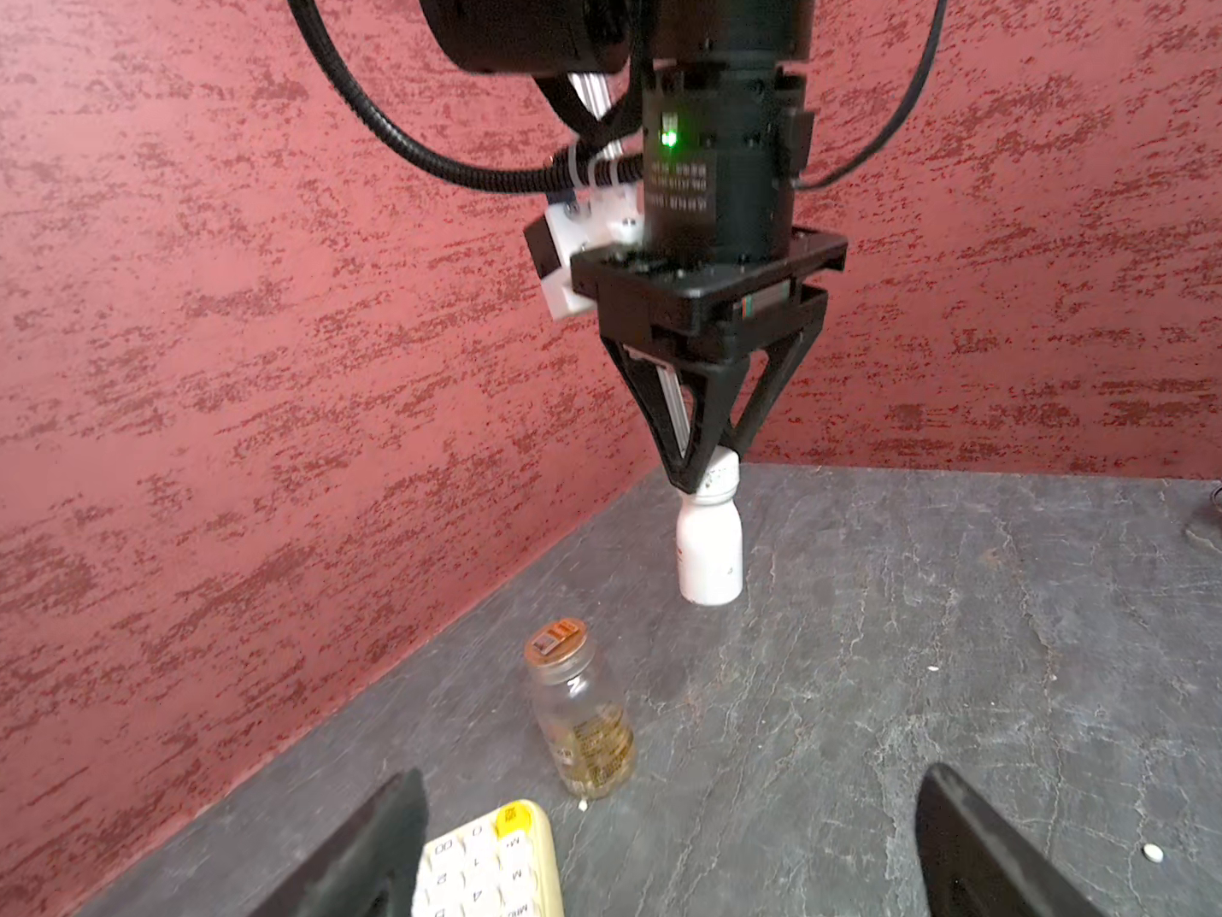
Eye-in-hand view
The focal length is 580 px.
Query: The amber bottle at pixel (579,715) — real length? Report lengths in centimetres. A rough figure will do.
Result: approximately 10 centimetres
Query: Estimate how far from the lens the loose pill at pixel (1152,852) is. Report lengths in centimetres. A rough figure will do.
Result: approximately 25 centimetres
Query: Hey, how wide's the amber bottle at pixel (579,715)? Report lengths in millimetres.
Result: approximately 50 millimetres
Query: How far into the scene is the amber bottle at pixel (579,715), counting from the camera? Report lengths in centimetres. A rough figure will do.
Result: approximately 33 centimetres
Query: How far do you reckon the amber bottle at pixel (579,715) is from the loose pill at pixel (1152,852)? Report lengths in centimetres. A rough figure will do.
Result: approximately 27 centimetres
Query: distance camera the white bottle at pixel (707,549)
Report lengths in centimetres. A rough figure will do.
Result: approximately 29 centimetres
